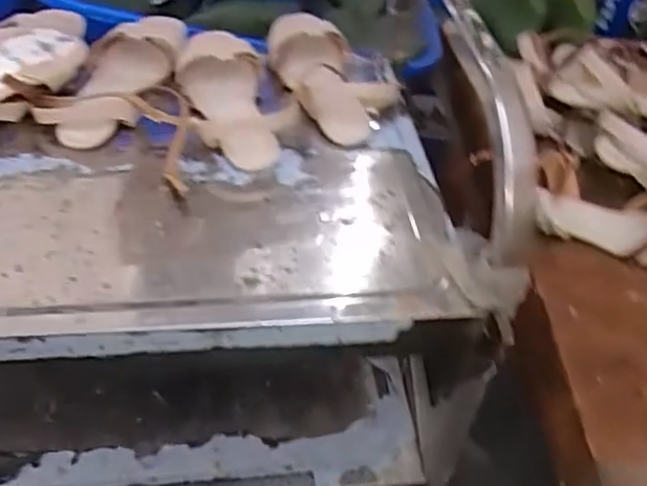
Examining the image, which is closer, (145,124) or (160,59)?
(145,124)

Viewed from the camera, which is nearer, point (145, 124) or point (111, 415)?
point (145, 124)

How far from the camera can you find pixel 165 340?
20.63 inches

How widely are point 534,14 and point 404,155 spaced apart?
0.518m

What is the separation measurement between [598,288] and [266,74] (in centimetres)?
45.0

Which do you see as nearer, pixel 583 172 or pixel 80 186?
pixel 80 186

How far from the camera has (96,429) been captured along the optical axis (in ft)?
2.490

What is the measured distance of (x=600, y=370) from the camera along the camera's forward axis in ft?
1.849

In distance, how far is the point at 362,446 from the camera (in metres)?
0.766

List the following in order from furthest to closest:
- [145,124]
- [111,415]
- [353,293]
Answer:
[111,415]
[145,124]
[353,293]

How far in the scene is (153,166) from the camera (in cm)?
70.2

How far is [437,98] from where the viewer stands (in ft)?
6.966

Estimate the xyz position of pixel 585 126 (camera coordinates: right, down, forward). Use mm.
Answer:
(303, -134, 780)

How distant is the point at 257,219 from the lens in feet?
2.084

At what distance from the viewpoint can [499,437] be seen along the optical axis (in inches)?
47.10

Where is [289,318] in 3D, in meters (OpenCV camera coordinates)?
(-0.026, 0.059, 0.533)

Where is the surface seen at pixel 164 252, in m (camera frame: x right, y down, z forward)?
(-0.139, 0.008, 0.596)

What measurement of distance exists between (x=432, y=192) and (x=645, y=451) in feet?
0.941

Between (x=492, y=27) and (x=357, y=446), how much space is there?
707mm

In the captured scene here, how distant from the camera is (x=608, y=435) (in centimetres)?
51.8

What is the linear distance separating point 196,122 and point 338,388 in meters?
0.354

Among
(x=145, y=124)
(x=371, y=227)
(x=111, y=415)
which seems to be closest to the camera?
(x=371, y=227)
